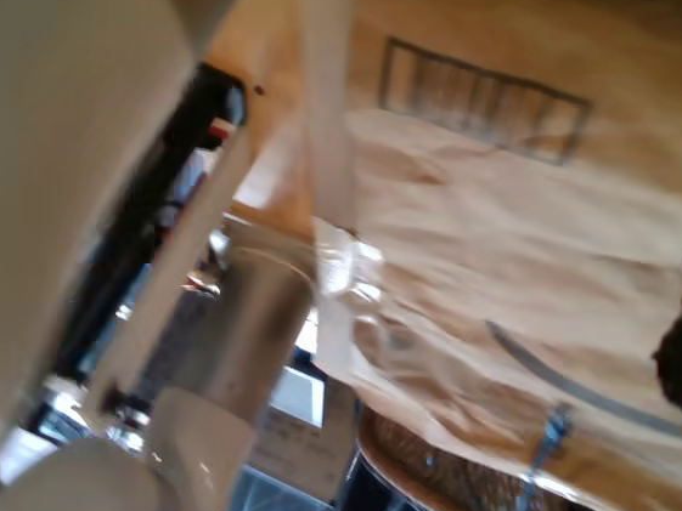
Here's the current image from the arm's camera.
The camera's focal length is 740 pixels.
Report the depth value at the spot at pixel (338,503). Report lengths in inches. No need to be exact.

105

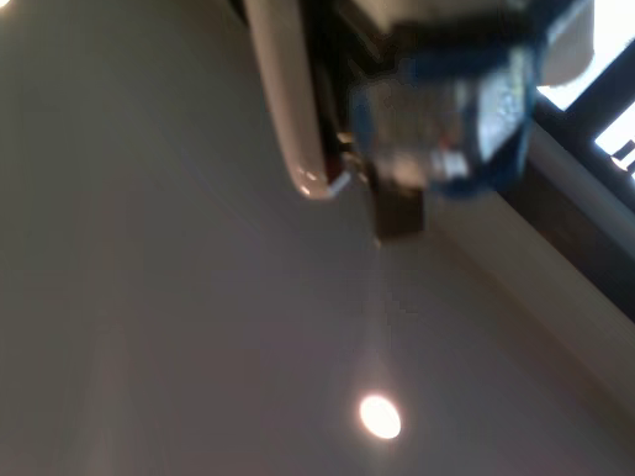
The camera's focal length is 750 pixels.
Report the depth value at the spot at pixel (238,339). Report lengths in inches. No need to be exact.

76

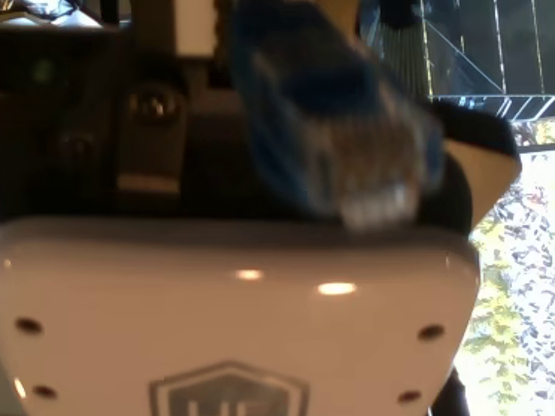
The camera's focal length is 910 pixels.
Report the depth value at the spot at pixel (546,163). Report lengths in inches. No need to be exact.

102

